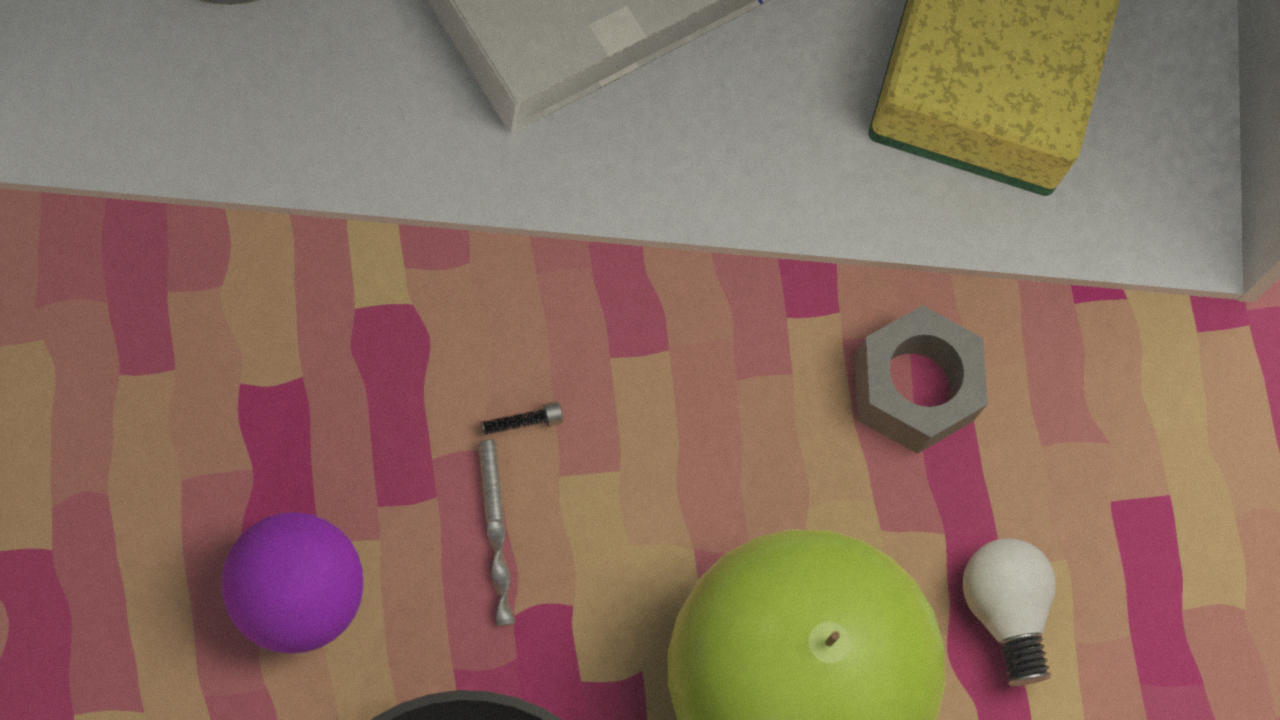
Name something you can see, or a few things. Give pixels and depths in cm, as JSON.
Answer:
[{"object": "nut", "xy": [936, 346], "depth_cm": 83.0}]

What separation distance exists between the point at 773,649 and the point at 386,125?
22.9 cm

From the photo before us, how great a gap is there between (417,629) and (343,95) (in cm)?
17.9

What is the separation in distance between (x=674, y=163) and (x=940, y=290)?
0.322 ft

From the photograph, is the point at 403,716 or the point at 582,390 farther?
the point at 582,390

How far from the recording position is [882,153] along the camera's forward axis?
85.6cm

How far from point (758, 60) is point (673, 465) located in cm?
14.4

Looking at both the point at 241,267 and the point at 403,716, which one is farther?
the point at 241,267

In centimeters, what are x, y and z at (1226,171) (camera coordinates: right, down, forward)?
(20.0, -6.4, 86.8)

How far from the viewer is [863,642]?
73.2 cm

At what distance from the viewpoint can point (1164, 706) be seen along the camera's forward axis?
0.814 metres

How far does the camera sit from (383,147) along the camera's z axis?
837 mm

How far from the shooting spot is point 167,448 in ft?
2.638

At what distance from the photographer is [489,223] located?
0.833 m

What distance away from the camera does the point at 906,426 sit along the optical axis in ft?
2.671

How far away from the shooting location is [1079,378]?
845 millimetres

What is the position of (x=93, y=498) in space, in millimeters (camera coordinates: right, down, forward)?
(-171, 43, 797)
